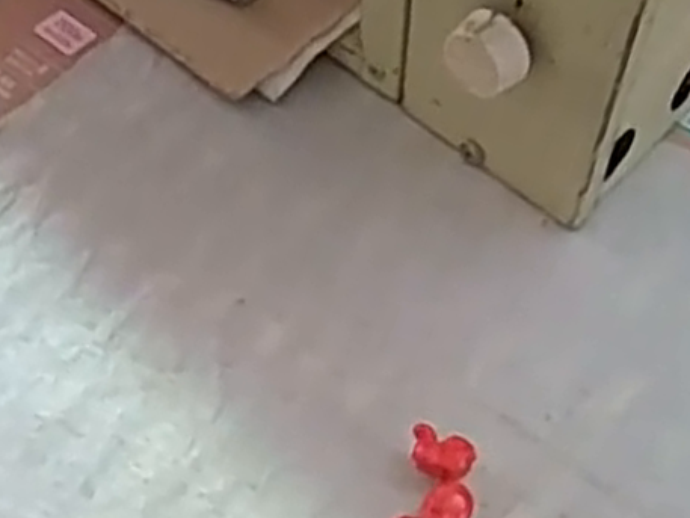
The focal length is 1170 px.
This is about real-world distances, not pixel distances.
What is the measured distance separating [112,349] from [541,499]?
14.6cm

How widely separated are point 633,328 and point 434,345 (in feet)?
0.22

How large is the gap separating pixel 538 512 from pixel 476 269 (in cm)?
9.2

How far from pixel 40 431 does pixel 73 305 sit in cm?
4.7

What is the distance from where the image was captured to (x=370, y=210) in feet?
1.39

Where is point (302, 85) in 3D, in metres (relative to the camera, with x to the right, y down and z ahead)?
(-0.016, -0.067, 0.451)

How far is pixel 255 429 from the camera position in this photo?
0.37m

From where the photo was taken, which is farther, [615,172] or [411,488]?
[615,172]

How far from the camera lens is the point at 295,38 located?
1.481 ft

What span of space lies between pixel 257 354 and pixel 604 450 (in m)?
0.12

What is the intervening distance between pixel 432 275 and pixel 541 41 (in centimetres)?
8.8

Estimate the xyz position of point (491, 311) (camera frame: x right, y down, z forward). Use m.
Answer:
(0.050, 0.018, 0.400)

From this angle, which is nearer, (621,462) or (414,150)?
(621,462)

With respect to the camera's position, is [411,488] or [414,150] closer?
[411,488]

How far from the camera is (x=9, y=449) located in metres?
0.36

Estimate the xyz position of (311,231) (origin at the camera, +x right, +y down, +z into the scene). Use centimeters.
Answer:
(-1.2, -1.0, 41.7)

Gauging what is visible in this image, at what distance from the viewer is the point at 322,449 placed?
36.7 centimetres

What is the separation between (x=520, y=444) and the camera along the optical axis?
0.37 m

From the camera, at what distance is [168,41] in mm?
458

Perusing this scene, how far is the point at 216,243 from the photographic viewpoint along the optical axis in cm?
40.9

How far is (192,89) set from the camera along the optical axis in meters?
0.45
